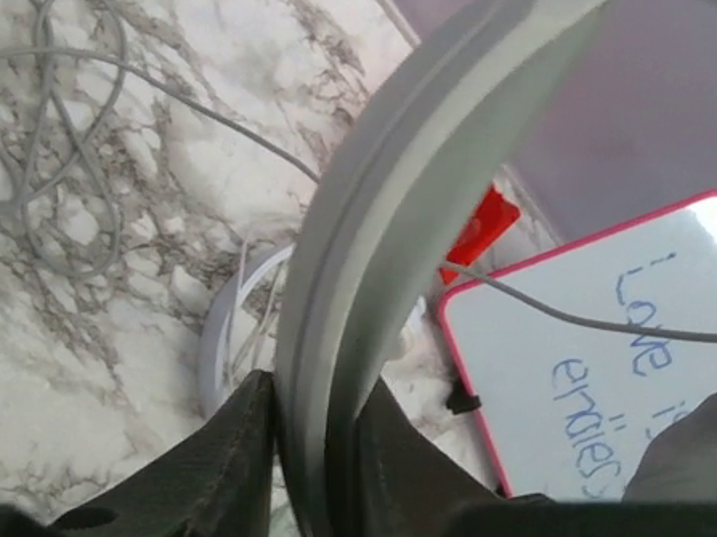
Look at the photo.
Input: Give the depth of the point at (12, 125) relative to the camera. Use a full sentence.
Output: Relative to the camera, the point at (12, 125) sits at a depth of 414 mm.
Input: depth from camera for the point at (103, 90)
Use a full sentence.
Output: In this image, the depth of the point at (103, 90) is roughly 458 mm.
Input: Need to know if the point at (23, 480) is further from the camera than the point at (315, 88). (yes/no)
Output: no
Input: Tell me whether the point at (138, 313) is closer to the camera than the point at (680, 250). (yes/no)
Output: yes
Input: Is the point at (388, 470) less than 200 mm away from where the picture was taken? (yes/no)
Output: yes
